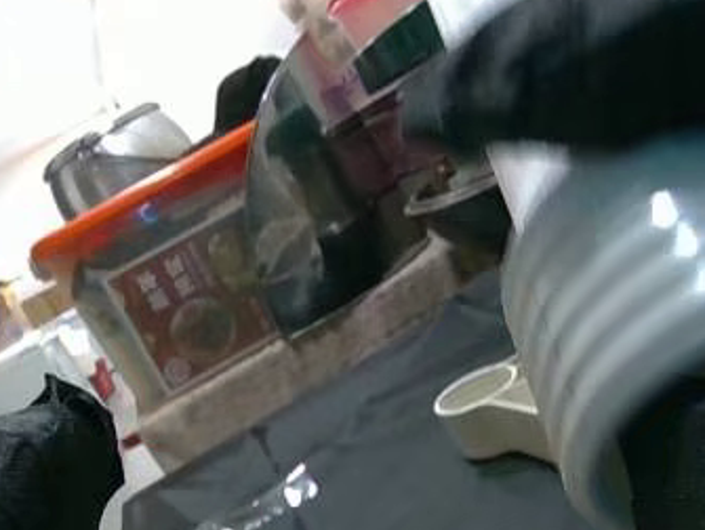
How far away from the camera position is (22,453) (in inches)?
3.10

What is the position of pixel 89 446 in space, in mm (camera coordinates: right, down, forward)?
(-29, 20, 92)

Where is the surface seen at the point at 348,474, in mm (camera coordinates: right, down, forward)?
(-3, 153, 613)

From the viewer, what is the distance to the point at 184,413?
1162 millimetres

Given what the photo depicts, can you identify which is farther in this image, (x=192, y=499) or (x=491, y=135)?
(x=192, y=499)

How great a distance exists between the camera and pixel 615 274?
0.10 meters

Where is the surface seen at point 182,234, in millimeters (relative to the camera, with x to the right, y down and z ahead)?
(-239, -41, 1196)

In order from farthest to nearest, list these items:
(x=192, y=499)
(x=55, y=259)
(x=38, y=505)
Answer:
(x=55, y=259)
(x=192, y=499)
(x=38, y=505)

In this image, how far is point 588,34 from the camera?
106 millimetres

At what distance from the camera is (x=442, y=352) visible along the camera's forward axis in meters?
0.75

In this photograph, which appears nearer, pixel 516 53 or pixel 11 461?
pixel 11 461

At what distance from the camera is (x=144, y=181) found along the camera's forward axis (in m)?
1.19

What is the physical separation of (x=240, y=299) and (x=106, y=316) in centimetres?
19.4

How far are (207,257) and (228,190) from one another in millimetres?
99

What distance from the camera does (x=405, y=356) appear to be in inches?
31.64

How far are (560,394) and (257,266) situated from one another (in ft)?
3.66

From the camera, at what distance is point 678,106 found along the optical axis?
0.11 meters

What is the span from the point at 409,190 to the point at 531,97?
1.21m

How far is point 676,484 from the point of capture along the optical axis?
0.09 metres

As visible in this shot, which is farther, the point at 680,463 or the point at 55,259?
the point at 55,259

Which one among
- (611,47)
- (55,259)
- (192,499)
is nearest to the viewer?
(611,47)

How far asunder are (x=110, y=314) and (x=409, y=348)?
548mm

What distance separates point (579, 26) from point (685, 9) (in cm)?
1.2
